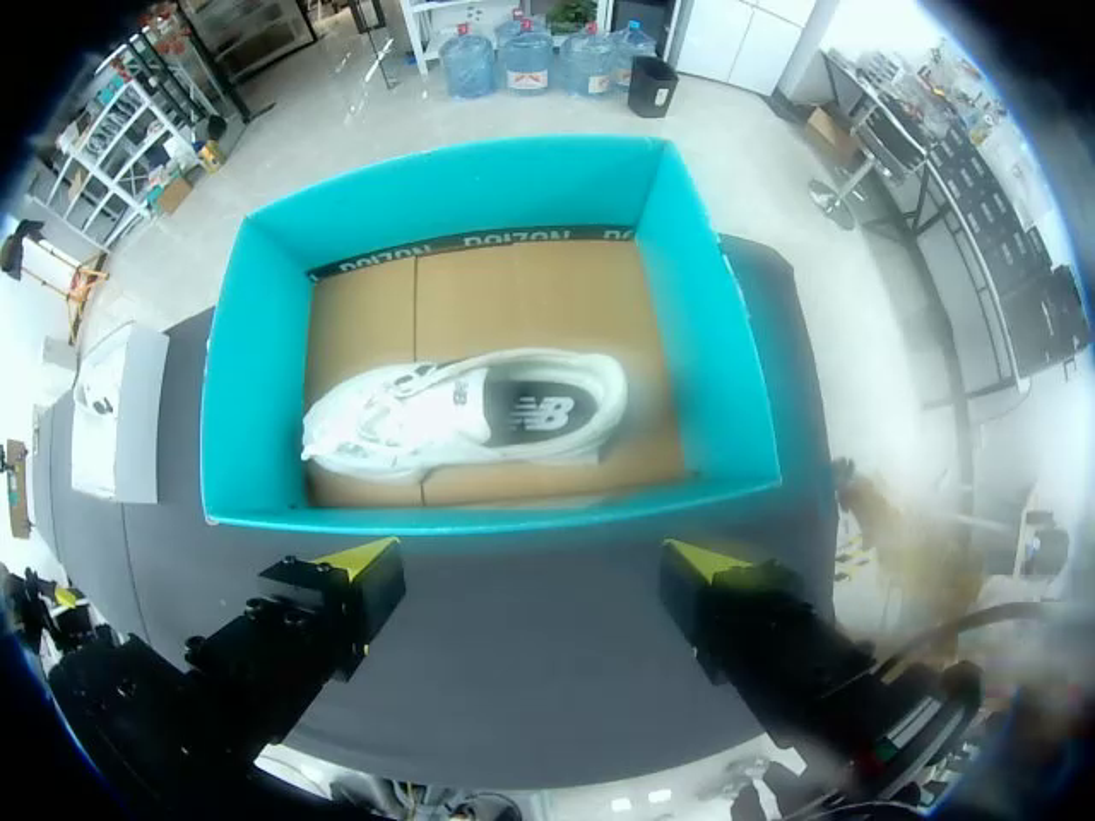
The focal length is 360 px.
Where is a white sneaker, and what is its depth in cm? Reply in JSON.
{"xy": [397, 423], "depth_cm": 25.0}
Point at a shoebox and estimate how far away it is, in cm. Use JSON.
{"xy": [572, 243], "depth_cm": 36.6}
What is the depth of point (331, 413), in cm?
27.0
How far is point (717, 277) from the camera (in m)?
0.22
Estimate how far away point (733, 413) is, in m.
0.23
